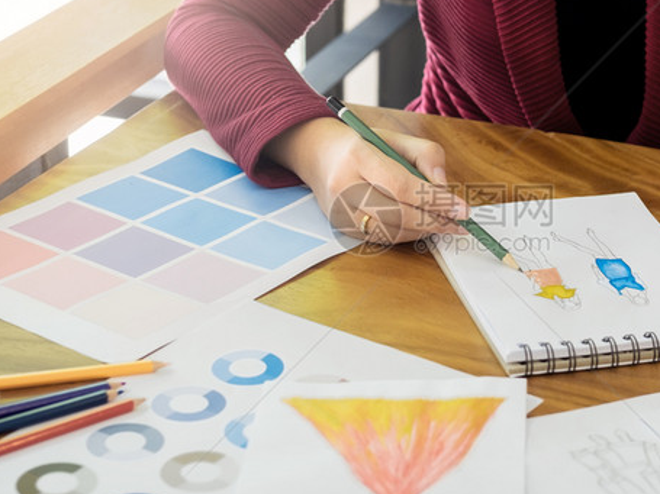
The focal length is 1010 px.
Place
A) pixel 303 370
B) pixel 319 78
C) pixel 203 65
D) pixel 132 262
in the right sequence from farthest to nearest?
pixel 319 78
pixel 203 65
pixel 132 262
pixel 303 370

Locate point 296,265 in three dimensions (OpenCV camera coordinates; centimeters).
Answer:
(-3, 2, 83)

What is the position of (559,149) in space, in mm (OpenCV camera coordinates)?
(234, -99, 1016)

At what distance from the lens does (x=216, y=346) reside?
0.73 m

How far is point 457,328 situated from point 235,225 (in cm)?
24

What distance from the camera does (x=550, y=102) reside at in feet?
3.74

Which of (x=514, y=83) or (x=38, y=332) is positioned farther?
(x=514, y=83)

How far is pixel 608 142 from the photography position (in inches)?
40.4

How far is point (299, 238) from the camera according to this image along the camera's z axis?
0.88 metres

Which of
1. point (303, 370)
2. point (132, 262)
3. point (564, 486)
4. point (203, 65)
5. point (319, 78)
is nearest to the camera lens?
point (564, 486)

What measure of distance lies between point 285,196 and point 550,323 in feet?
1.01

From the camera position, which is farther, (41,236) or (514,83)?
(514,83)

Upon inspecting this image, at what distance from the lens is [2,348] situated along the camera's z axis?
73cm

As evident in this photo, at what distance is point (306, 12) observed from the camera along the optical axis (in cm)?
115

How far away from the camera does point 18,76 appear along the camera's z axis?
1.03 m

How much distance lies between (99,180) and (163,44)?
0.88 feet

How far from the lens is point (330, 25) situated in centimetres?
211

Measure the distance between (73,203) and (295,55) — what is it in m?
1.25

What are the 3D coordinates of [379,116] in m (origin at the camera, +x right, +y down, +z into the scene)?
(0.05, -0.14, 1.08)

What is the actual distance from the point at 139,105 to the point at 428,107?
2.45ft

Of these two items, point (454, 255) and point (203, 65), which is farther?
point (203, 65)

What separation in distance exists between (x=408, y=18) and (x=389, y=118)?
718 mm

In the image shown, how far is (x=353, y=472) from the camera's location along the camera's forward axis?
2.00 feet
